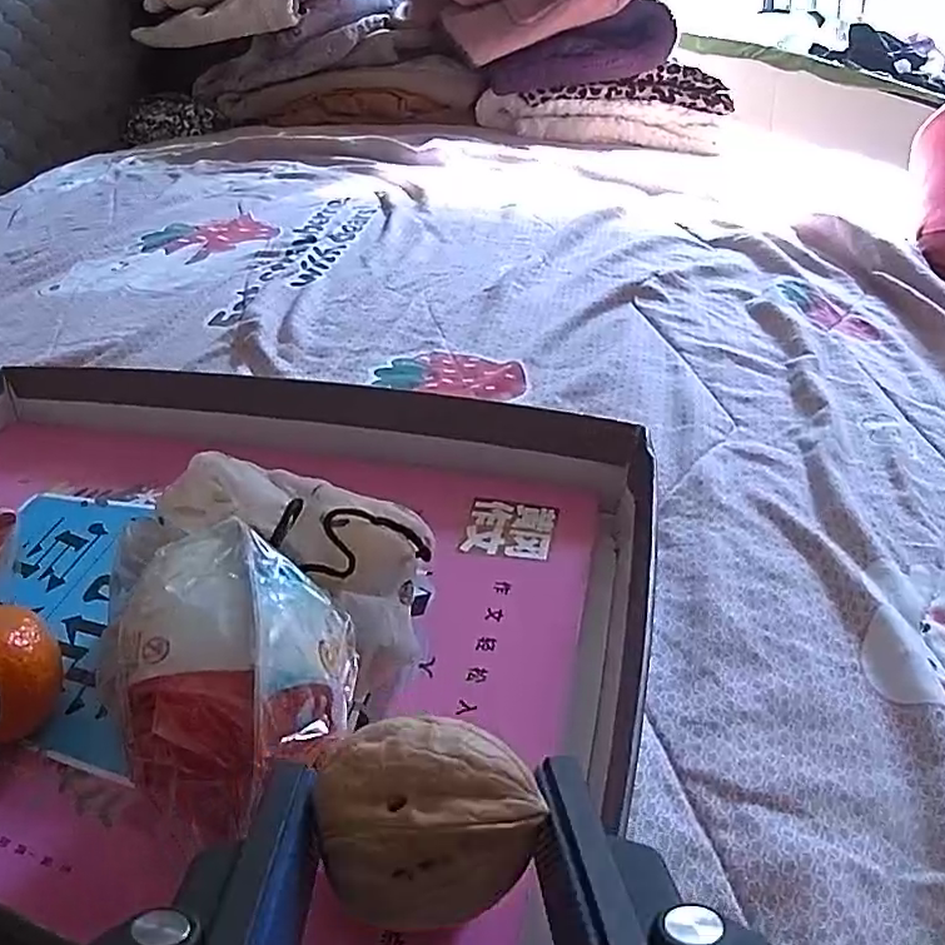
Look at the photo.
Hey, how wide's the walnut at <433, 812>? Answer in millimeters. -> 31 mm.
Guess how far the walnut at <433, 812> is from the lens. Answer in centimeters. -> 9.9 cm.
